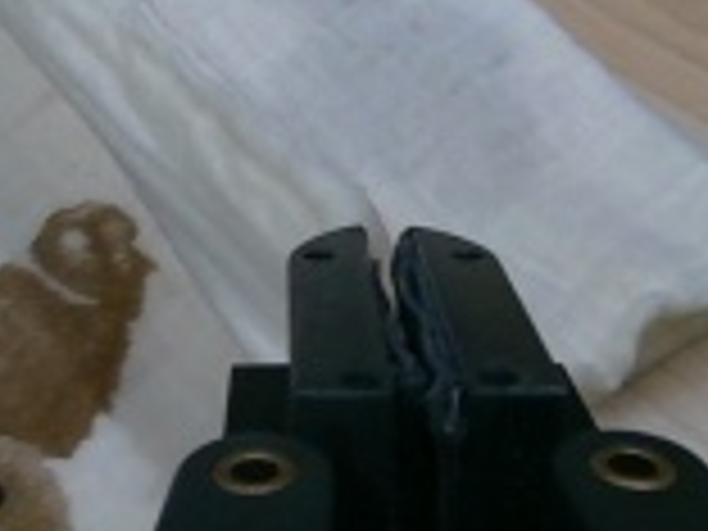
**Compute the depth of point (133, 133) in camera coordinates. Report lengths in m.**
0.181

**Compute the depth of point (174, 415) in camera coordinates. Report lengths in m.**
0.159

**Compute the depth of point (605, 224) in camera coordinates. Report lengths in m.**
0.171

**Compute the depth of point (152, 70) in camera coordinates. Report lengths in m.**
0.177

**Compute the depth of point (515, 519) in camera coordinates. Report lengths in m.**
0.076

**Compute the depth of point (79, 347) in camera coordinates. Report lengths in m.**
0.165

